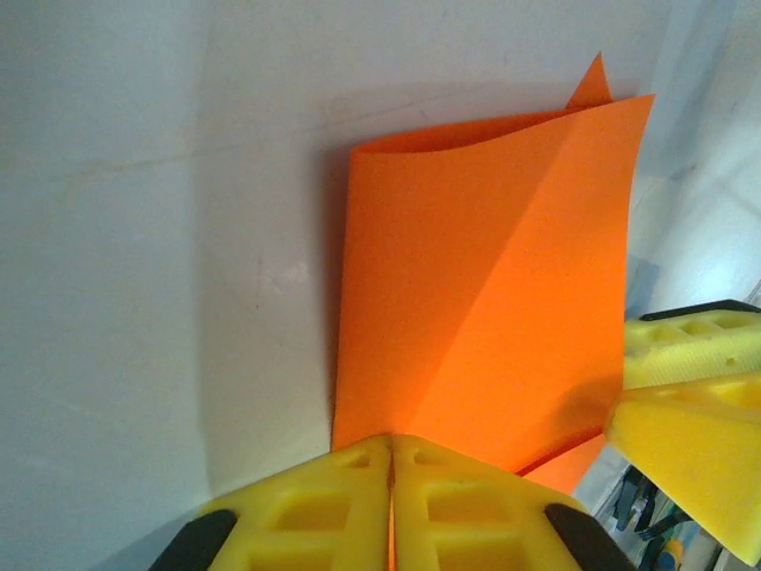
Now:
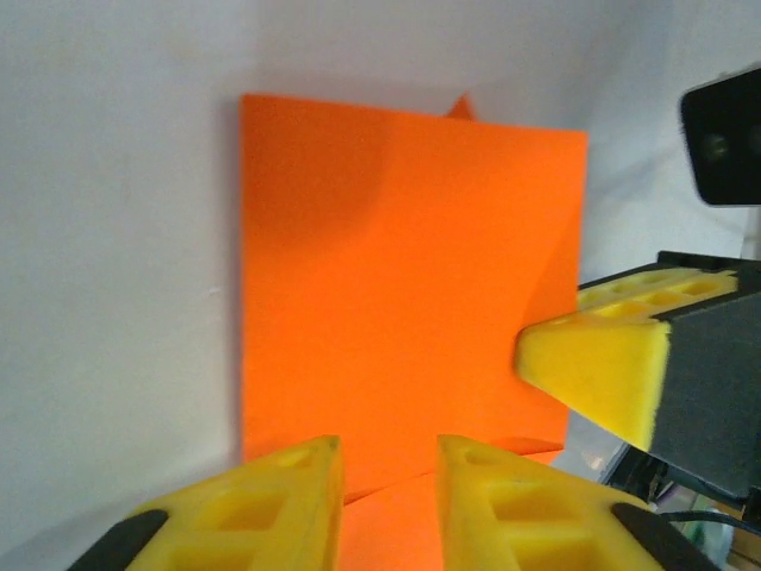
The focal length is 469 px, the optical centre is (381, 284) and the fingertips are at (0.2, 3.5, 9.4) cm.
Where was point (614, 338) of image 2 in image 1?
[732, 433]
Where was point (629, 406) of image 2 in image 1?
[739, 515]
